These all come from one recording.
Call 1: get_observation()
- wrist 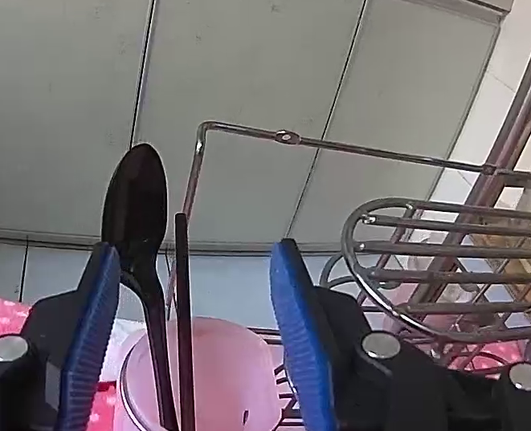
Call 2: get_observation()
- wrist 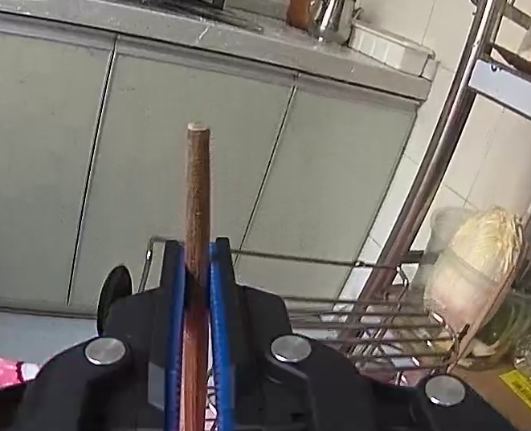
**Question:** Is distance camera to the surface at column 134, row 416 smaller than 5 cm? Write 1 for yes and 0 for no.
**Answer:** 0

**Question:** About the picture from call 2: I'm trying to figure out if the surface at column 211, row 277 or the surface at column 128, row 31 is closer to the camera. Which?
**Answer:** The surface at column 211, row 277

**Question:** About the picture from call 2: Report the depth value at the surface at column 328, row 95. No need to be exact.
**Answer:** 108 cm

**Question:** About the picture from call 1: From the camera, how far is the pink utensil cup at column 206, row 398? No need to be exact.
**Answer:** 18 cm

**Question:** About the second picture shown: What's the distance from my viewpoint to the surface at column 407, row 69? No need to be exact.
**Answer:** 116 cm

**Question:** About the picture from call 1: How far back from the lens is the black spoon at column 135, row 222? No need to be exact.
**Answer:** 16 cm

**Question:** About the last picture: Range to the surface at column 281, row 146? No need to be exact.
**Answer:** 111 cm

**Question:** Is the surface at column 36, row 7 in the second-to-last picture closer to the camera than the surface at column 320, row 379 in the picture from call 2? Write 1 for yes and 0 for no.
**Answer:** 0

